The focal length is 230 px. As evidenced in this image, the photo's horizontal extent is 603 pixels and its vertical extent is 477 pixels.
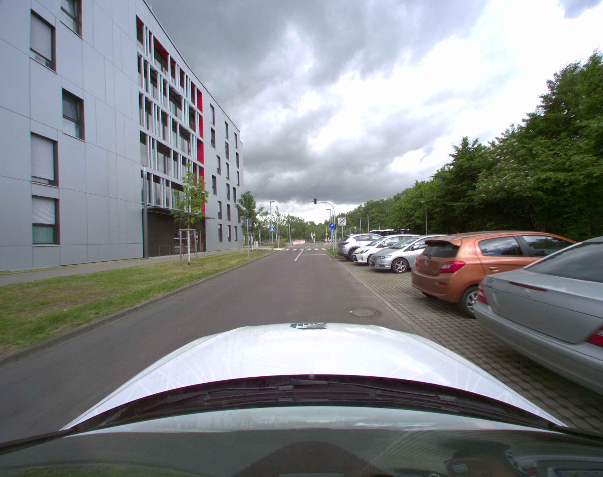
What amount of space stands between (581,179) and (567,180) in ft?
1.13

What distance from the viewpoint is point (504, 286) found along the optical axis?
2406 millimetres

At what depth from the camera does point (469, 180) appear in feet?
48.9

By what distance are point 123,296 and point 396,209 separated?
23699mm

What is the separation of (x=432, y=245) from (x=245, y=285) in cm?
554

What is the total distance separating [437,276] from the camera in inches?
165

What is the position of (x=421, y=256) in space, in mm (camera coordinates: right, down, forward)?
(2543, 425, 4943)

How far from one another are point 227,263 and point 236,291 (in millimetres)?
7681

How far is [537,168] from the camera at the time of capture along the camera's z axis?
9933 mm

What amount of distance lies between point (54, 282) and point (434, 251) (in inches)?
378

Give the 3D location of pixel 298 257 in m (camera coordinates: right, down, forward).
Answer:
(-0.60, 1.64, 19.03)

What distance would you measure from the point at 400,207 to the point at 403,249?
15.5 m

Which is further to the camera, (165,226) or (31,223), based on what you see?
(165,226)

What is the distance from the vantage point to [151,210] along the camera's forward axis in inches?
651

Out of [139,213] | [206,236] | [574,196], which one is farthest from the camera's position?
[206,236]

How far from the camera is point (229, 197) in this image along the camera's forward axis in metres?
31.3

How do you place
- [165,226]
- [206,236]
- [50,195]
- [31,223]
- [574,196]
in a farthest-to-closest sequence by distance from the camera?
[206,236], [165,226], [50,195], [31,223], [574,196]

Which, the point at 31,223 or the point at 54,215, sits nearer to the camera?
the point at 31,223

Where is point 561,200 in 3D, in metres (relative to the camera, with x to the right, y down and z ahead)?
(11.32, -1.61, 10.01)

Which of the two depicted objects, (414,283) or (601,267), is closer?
(601,267)

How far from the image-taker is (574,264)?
2.46 meters

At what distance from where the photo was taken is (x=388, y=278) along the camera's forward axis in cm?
781

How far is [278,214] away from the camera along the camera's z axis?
40.1 meters
